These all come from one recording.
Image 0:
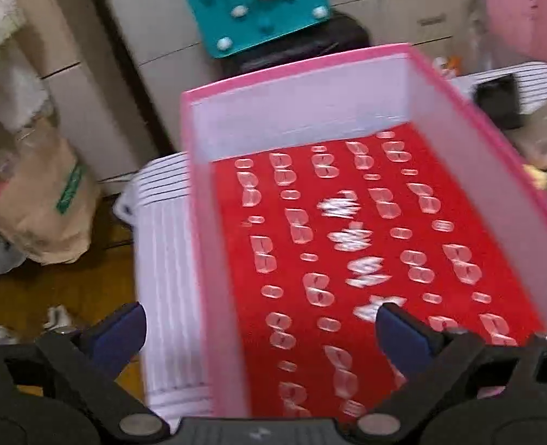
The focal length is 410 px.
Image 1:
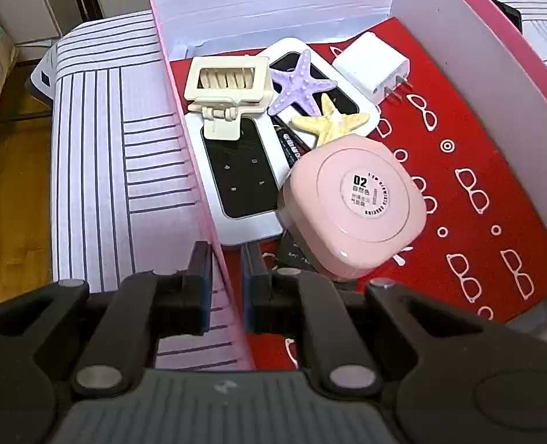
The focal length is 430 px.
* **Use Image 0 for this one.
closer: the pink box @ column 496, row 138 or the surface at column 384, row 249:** the pink box @ column 496, row 138
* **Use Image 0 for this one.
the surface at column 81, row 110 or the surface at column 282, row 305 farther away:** the surface at column 81, row 110
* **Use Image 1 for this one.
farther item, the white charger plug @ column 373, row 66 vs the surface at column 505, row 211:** the white charger plug @ column 373, row 66
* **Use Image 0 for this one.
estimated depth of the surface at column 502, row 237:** 11in
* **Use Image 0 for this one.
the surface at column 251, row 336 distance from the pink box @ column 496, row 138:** 9in
